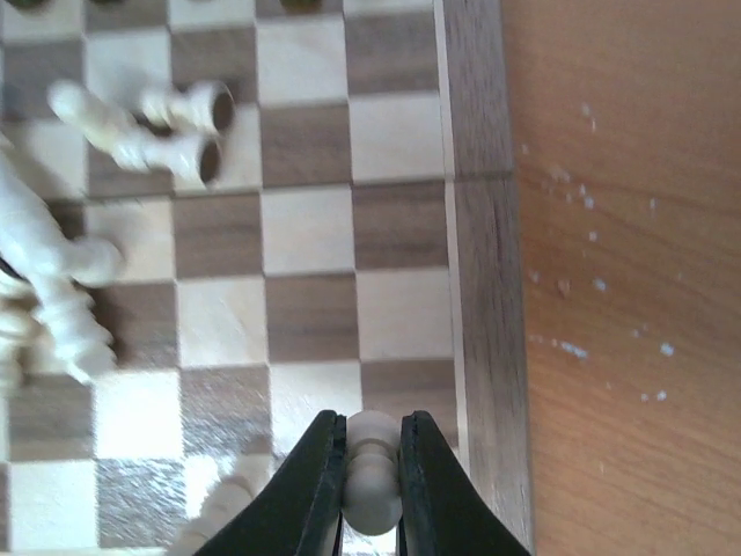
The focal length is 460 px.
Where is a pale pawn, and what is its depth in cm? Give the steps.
Pixel: (202, 109)
Opposite edges: (139, 107), (234, 107)
Apparent span = 234 - 139 = 95 px
True span: about 3.1 cm
Depth = focal length * true span / apparent span = 460 * 3.1 / 95 = 15.0 cm
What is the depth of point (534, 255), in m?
0.173
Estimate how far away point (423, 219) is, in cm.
15.0
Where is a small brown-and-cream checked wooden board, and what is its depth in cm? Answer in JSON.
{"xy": [286, 292], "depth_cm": 15.1}
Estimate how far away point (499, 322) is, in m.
0.148
